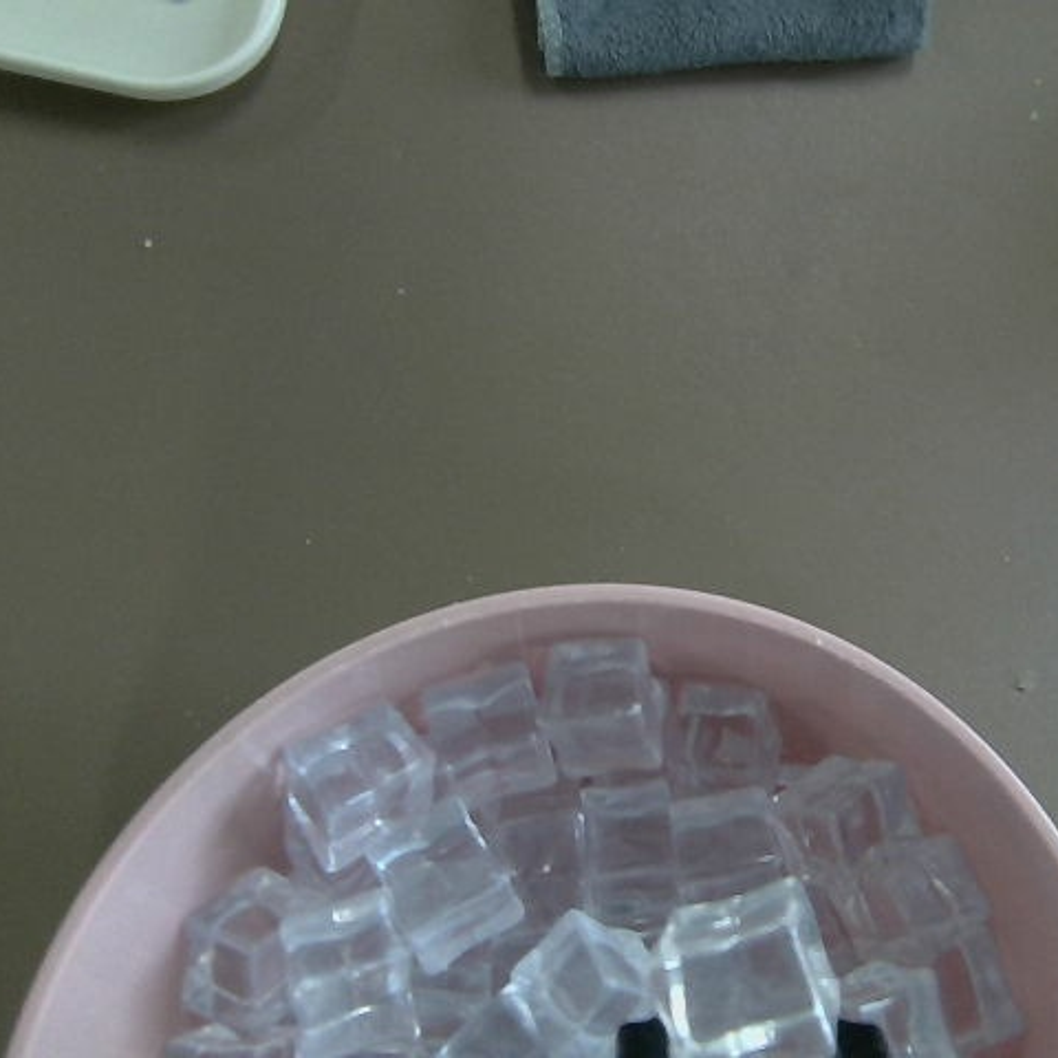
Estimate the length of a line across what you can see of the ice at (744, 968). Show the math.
Actual size ≈ 3.0 cm
Endpoints: (660, 968), (829, 968)
Apparent size = 829 - 660 = 169 px
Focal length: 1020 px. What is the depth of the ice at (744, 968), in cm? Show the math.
Distance = focal length · actual size / apparent size = 1020 · 3.0 / 169 = 18.1 cm
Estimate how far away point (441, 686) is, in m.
0.210
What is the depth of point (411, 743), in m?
0.209
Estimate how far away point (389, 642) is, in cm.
18.1
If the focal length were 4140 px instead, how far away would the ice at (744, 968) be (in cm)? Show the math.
Distance = focal length · actual size / apparent size = 4140 · 3.0 / 169 = 73.5 cm
